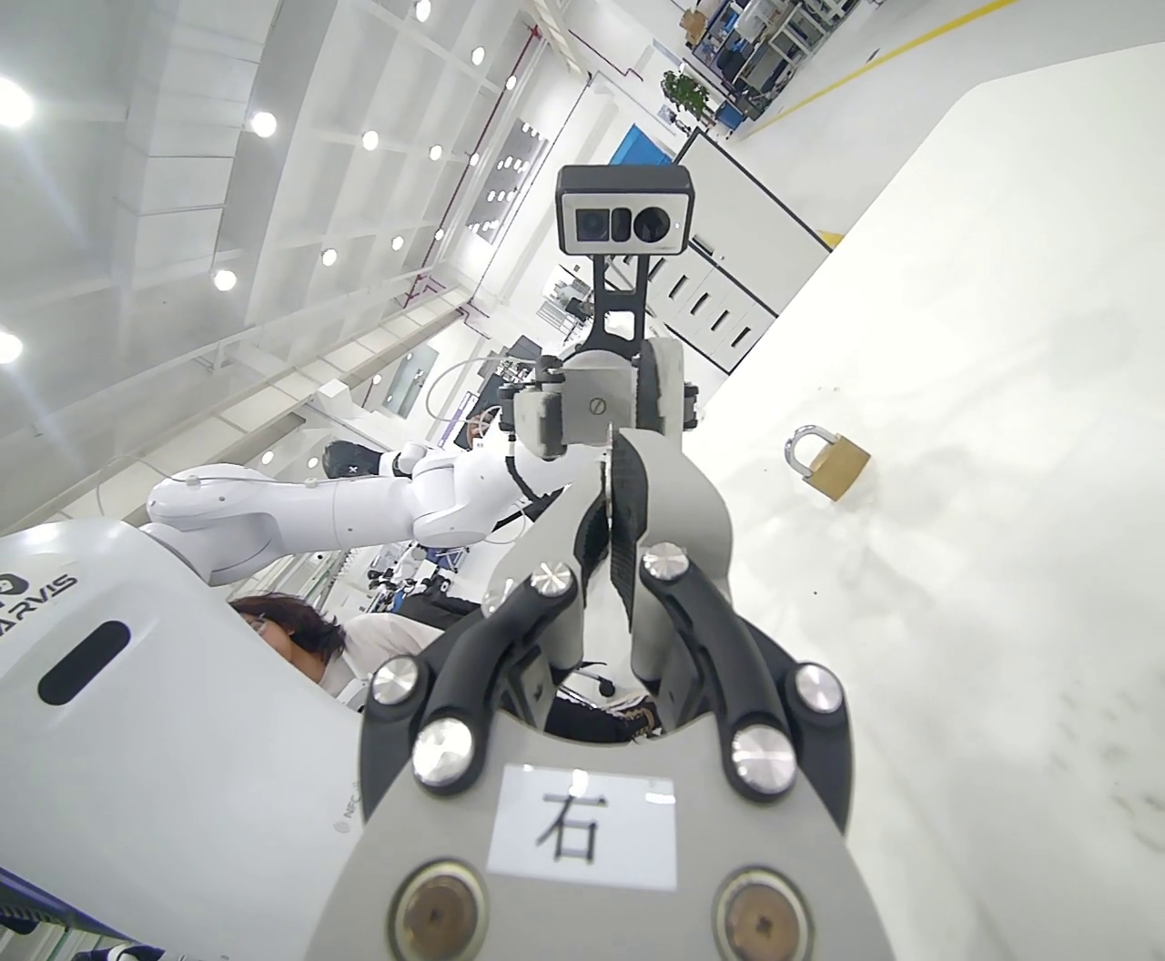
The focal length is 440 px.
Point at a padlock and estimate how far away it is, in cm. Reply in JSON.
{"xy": [835, 468], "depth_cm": 32.1}
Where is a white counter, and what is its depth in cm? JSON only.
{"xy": [984, 348], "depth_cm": 27.5}
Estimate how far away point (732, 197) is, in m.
1.945
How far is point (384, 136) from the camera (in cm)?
422.0
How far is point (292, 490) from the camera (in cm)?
52.5
